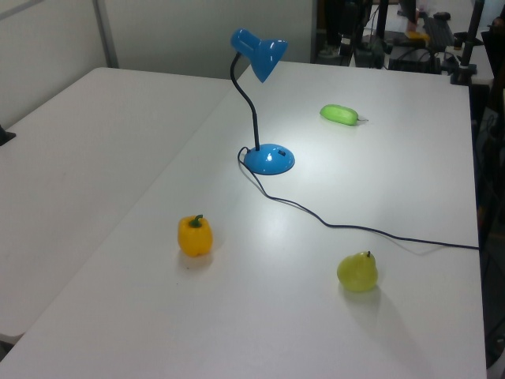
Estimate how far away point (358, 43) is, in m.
1.04
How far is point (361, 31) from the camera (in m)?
1.02
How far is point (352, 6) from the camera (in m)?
0.90
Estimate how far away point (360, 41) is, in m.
1.04
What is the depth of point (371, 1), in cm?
100.2
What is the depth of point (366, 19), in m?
0.99
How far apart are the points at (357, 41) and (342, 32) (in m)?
0.12
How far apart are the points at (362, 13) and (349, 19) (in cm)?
4.7
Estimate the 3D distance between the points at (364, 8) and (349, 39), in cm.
6.7
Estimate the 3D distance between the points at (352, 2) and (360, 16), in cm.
3.1
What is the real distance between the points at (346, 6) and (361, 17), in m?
0.05
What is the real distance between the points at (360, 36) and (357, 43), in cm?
1.6
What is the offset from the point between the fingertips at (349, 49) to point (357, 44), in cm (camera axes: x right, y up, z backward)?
2.3, 1.9, -3.1
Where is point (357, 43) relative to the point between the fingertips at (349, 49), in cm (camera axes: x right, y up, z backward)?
2.3, 2.1, -3.1
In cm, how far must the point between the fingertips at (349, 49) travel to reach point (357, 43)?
4.4
